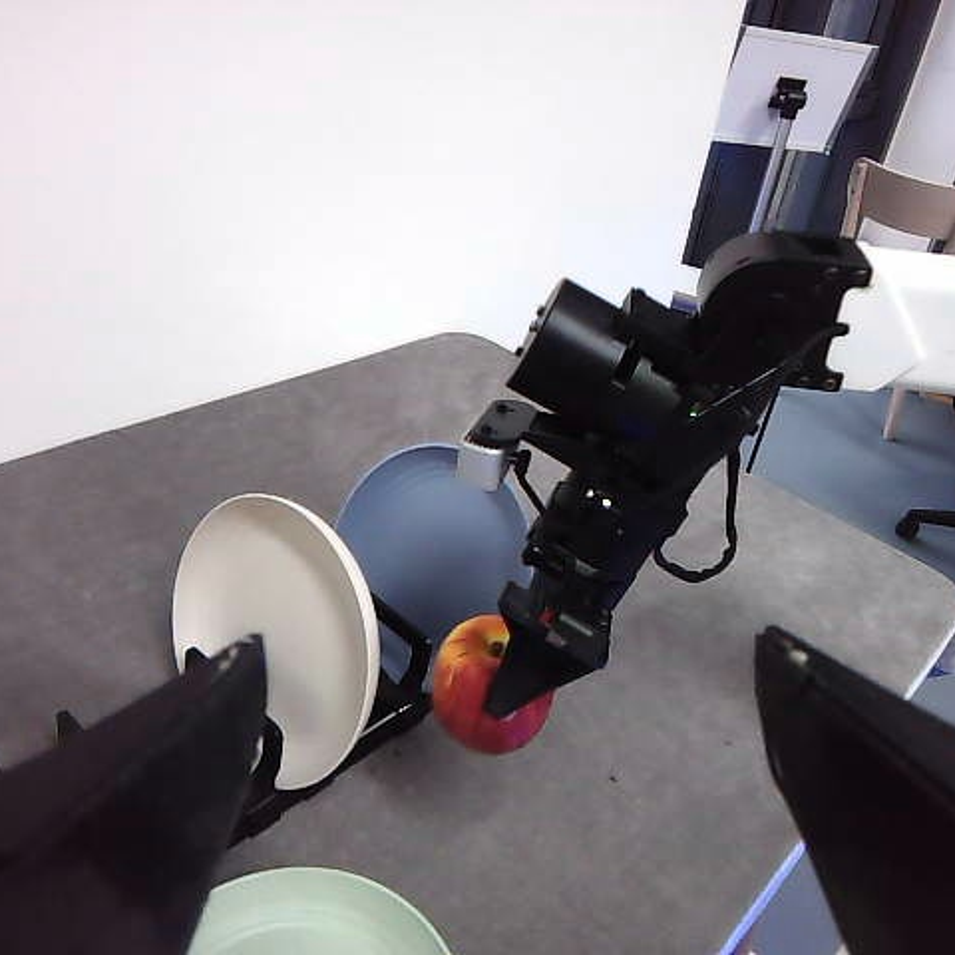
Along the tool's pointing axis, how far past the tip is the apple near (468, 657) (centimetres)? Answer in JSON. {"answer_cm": 36.2}
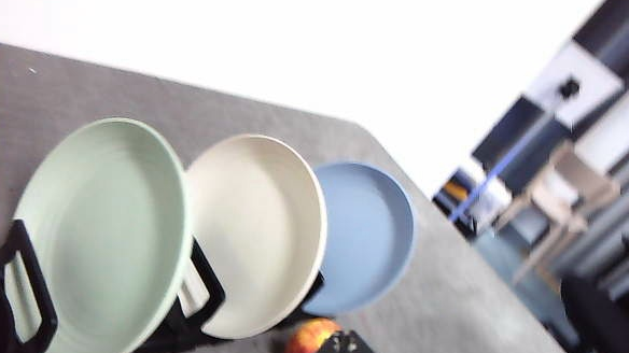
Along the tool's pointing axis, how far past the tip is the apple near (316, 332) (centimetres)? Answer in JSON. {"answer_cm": 32.7}
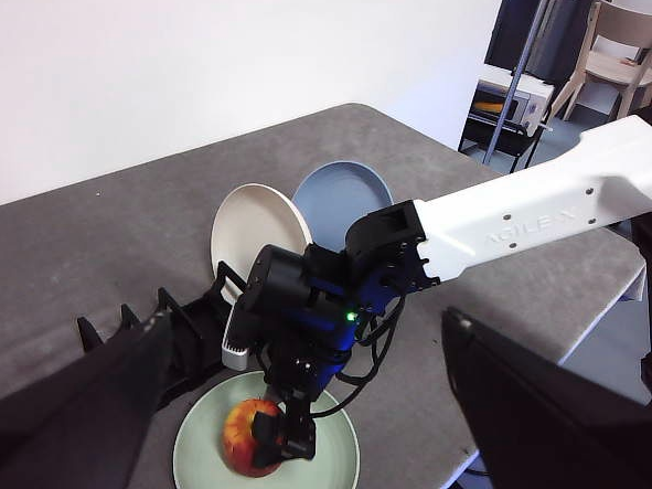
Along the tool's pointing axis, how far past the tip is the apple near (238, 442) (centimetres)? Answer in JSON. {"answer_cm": 28.2}
